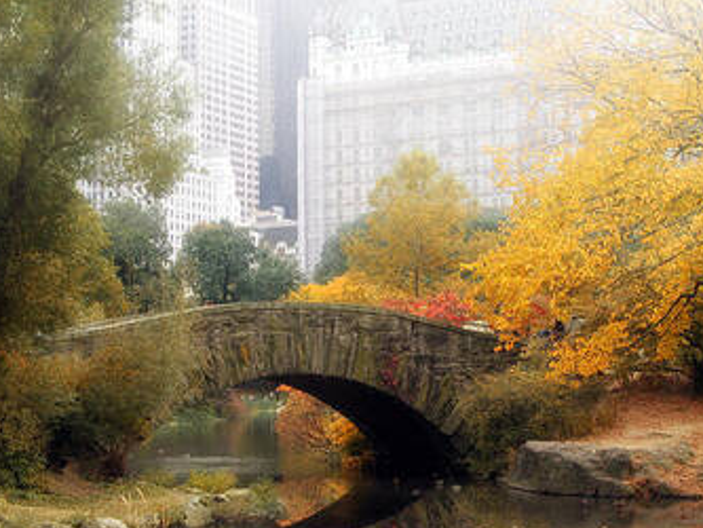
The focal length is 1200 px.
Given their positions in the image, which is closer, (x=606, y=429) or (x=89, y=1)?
(x=89, y=1)

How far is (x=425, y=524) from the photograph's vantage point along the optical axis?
15059mm

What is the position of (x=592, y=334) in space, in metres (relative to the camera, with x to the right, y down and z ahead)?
(3.38, 0.99, 16.79)

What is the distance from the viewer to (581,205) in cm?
1535

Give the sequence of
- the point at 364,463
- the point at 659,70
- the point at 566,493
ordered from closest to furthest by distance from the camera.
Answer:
the point at 659,70 < the point at 566,493 < the point at 364,463

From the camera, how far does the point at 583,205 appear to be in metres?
15.3

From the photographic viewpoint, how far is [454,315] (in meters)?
25.6

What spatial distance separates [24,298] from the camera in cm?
1557

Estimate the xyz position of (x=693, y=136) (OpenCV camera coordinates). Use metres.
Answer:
(4.16, -1.55, 14.47)

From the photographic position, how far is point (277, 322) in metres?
19.4

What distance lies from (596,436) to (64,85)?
32.5 ft

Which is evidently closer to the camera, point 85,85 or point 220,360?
point 85,85

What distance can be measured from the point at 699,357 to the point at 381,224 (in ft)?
67.0

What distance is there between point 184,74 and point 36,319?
12.7 feet

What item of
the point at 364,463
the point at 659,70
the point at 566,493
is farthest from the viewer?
the point at 364,463

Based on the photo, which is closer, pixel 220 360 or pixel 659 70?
pixel 659 70

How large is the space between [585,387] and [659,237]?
17.9ft

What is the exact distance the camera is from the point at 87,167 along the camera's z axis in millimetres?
15706

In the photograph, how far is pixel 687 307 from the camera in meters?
16.5

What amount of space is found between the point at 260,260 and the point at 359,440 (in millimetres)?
34098

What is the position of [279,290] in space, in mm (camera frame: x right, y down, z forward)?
(-3364, 1235, 56891)

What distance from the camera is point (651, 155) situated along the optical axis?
14575 millimetres

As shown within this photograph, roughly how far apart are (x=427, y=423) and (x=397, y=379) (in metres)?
1.23
